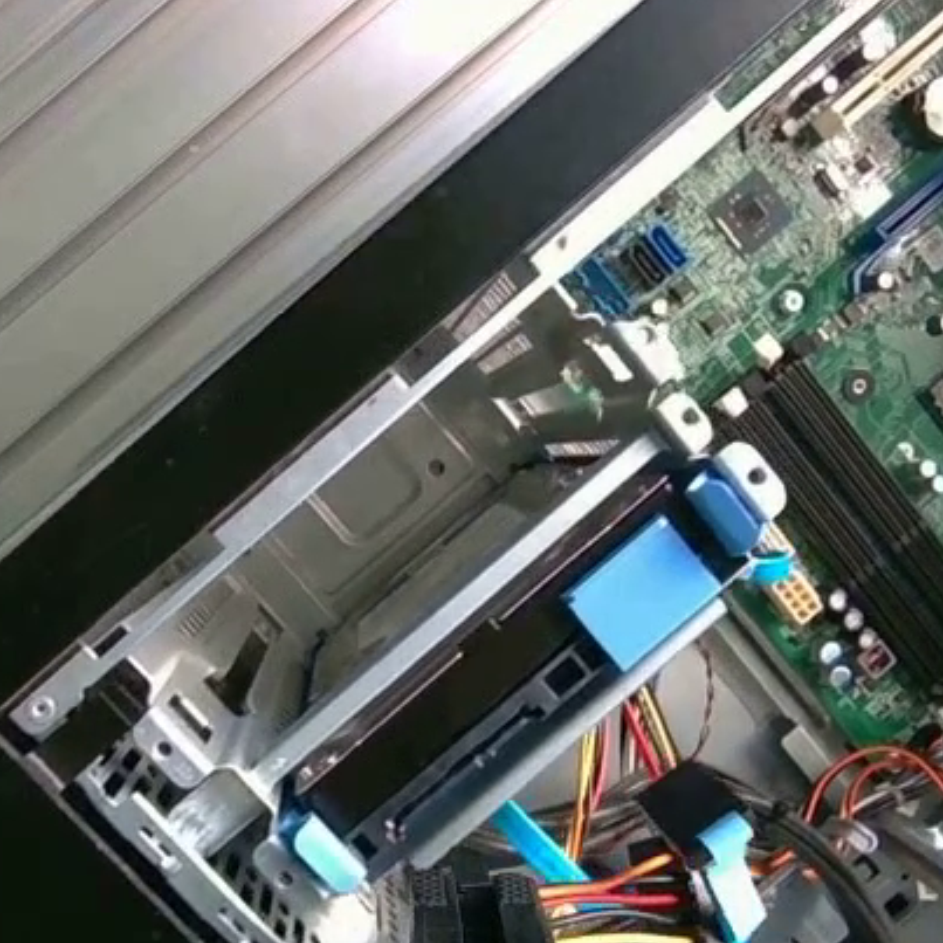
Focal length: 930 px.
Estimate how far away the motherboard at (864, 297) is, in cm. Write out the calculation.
True span ≈ 24.9 cm
Edge pixels: (864, 26), (864, 742)
Span in pixels = 742 − 26 = 716 px
Depth = focal length × true span ÷ span in pixels = 930 × 24.9 ÷ 716 = 32.3 cm
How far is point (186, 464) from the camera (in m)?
0.161
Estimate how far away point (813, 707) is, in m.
0.347
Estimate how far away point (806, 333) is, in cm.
32.1
